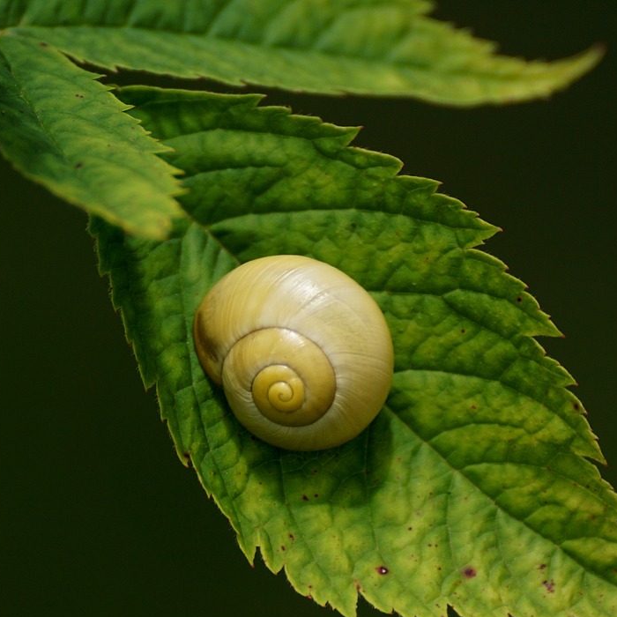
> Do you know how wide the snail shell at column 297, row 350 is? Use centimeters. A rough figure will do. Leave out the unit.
2
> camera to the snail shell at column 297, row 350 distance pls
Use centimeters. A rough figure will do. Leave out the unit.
12
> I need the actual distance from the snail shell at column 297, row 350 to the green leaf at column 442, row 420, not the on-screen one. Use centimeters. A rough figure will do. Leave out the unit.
2
